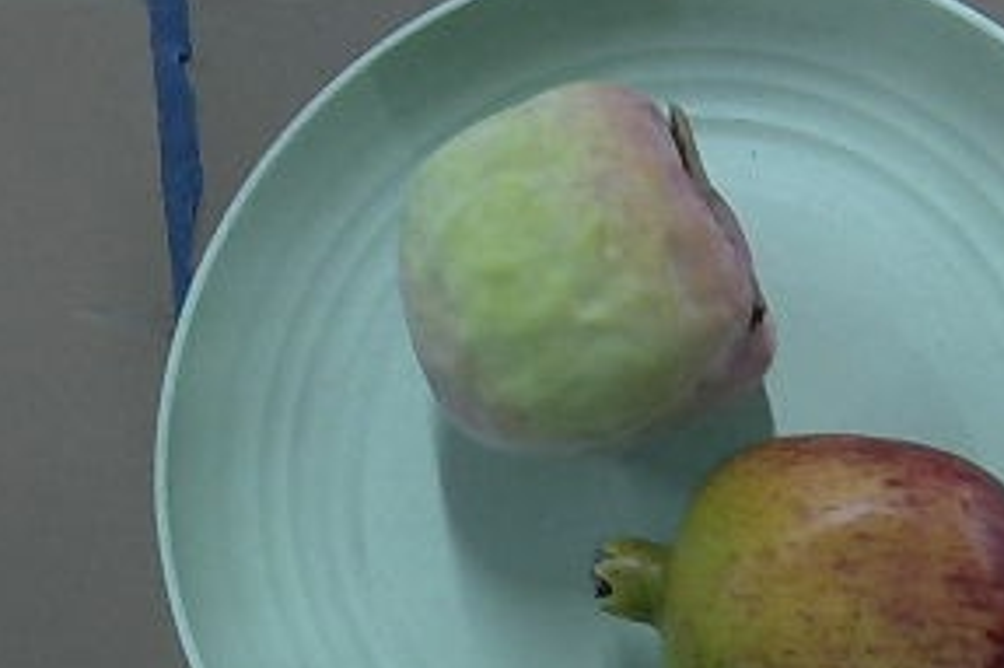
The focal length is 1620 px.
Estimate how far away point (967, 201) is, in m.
0.360
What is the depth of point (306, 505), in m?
0.366
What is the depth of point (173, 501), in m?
0.353
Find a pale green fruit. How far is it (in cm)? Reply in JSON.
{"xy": [582, 302], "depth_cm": 29.1}
